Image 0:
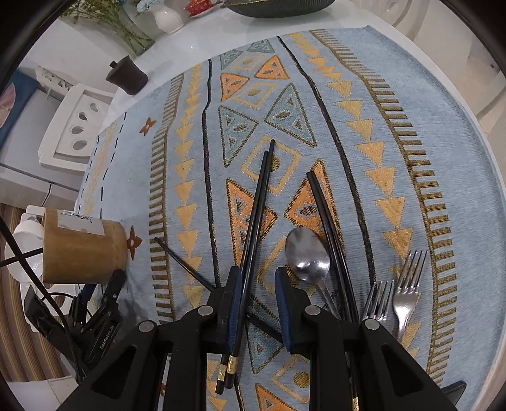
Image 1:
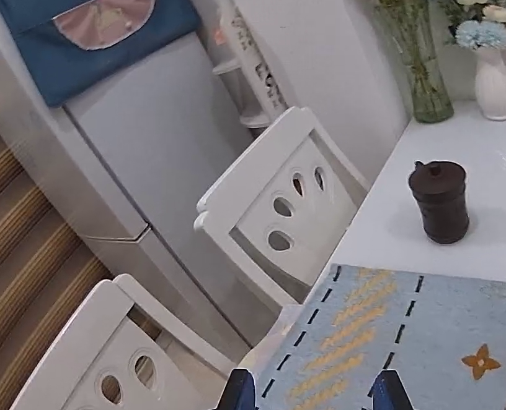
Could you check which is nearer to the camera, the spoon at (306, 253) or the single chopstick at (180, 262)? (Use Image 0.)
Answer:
the spoon
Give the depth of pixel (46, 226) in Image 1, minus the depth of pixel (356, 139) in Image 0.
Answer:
124.8 centimetres
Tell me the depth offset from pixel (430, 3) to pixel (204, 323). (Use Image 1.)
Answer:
46.0 centimetres
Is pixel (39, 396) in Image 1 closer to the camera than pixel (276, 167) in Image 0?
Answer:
no
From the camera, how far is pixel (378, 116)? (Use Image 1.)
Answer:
79.7 centimetres
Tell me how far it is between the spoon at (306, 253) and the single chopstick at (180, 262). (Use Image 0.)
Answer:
12.4 centimetres
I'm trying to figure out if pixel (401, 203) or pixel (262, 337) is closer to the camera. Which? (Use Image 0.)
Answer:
pixel (401, 203)
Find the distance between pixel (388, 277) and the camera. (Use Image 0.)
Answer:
12.4 centimetres
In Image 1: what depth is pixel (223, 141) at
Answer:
118.3 centimetres
